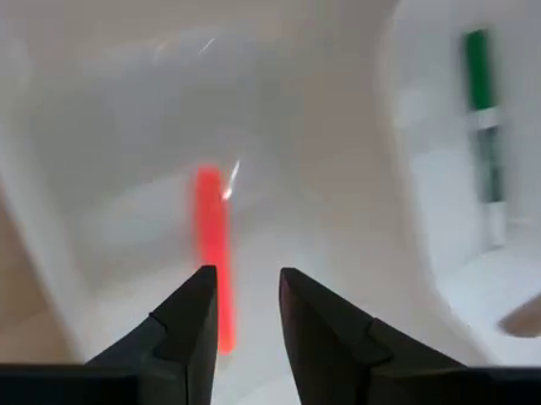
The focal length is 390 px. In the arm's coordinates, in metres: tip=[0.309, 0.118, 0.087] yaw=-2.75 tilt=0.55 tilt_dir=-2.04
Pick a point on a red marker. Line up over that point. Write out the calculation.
Red marker: at (212, 246)
Where the gripper would land: (173, 261)
Gap right in the image ≈ 0.019 m
Gap up in the image ≈ 0.006 m
Image right, in the arm's axes = (cos(yaw), sin(yaw)) = (cos(-2.75), sin(-2.75)) = (-0.924, -0.382)
Image up, in the arm's axes = (-sin(yaw), cos(yaw)) = (0.382, -0.924)
Move = gap right × image right + gap up × image up = 0.019 × (-0.924, -0.382) + 0.006 × (0.382, -0.924) = (-0.015, -0.013) m
Target = tip + move = (0.309, 0.118) + (-0.015, -0.013) = (0.294, 0.105) m
Length of the move = √((-0.015)² + (-0.013)²) = 0.01985 m
Lined up before the move (within 0.02 m)? 0.01985 < 0.02, so yes
